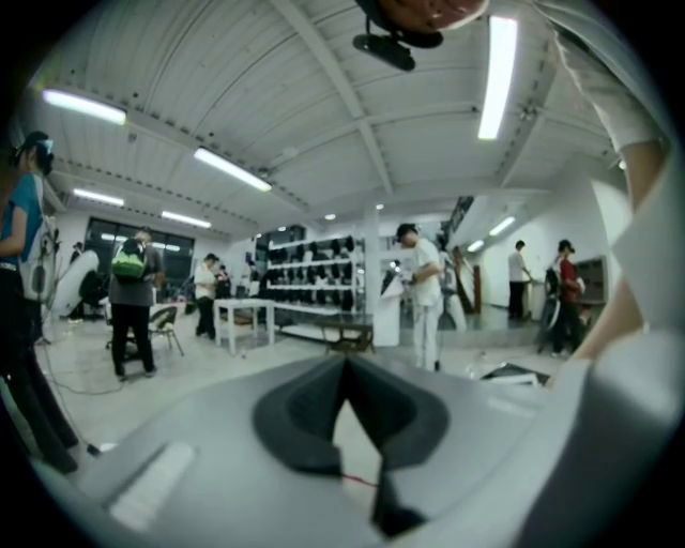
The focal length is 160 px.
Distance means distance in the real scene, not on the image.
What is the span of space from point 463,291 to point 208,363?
6369 millimetres

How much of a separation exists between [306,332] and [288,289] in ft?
2.853

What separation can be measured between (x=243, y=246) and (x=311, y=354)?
5.086 m

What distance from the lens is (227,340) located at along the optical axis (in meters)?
2.352

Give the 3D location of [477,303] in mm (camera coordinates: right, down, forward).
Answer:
(3586, 821, 3518)

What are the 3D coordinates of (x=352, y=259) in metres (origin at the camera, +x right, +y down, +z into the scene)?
(0.143, -0.200, 2.423)

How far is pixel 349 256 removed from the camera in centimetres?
259.4

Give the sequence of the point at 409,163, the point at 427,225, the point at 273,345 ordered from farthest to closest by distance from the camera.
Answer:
the point at 427,225
the point at 273,345
the point at 409,163

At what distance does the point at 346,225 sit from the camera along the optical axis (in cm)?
674.4

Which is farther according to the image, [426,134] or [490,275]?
[490,275]

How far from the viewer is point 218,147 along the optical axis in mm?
1533

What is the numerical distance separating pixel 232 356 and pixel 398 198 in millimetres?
3641

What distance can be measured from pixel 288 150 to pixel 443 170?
2373mm

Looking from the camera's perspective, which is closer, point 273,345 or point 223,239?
point 273,345

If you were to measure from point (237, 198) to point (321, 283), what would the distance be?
2584 millimetres

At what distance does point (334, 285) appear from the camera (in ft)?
8.530

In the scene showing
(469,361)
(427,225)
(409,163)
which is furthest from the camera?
(427,225)

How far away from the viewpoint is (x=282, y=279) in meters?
3.067

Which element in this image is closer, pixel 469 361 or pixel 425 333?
pixel 425 333

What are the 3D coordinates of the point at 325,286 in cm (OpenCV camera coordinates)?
(-28.0, 22.1, 258.0)

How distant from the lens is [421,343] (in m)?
1.359

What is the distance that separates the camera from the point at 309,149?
187.4cm

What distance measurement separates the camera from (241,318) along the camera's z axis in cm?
371.1
